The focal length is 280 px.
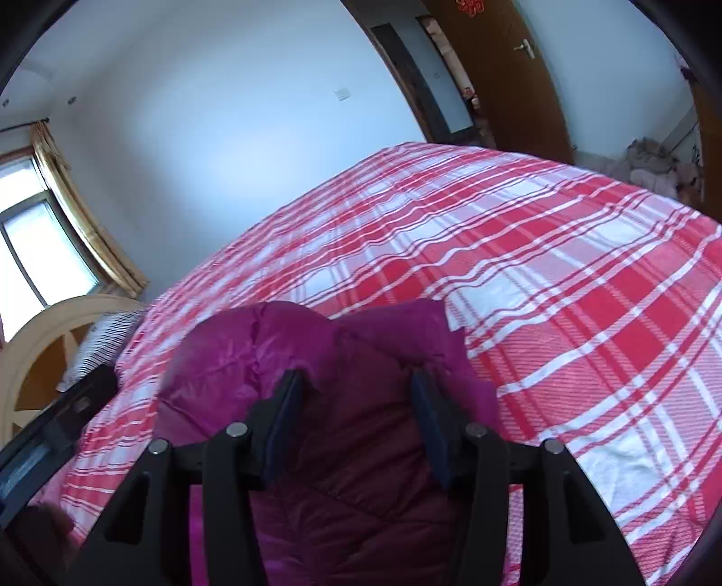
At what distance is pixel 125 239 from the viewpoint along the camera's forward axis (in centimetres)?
174.3

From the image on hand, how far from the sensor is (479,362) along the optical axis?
7.19 inches

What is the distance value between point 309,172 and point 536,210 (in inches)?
78.75

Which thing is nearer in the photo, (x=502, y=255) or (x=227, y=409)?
(x=227, y=409)

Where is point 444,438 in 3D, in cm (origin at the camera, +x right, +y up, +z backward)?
(2.7, -3.9, -7.2)

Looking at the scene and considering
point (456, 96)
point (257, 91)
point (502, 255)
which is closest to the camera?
point (502, 255)

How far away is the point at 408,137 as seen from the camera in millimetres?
1891

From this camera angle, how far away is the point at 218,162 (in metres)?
1.774

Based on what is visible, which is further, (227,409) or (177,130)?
(177,130)

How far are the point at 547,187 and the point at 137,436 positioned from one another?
2.565ft

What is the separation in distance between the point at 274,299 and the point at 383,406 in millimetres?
364

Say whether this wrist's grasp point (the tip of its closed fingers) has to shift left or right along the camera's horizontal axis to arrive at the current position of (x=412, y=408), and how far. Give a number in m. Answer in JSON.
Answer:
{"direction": "right", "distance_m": 0.023}

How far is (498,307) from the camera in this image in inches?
8.10

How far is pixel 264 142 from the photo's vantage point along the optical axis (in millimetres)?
1763

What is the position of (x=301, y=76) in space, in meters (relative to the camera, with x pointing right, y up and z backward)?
(-0.386, 1.727, -1.513)

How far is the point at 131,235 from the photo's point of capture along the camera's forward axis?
181.9 cm

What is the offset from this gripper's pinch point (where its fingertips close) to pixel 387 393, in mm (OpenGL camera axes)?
(13, 0, 18)

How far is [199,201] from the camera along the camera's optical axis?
6.232 ft

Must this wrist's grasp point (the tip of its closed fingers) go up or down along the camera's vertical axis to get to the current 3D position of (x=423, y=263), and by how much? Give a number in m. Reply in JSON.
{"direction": "up", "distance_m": 0.087}

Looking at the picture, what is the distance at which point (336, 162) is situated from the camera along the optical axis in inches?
76.20

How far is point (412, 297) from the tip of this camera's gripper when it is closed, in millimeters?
165

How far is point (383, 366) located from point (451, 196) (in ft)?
1.241

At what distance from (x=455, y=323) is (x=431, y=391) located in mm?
138

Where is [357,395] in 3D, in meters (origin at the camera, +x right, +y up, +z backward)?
(0.002, -0.037, -0.111)

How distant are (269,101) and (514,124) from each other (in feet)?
6.474

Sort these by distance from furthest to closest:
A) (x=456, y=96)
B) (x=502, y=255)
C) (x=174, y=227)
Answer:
(x=456, y=96), (x=174, y=227), (x=502, y=255)

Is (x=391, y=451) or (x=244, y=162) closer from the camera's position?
(x=391, y=451)
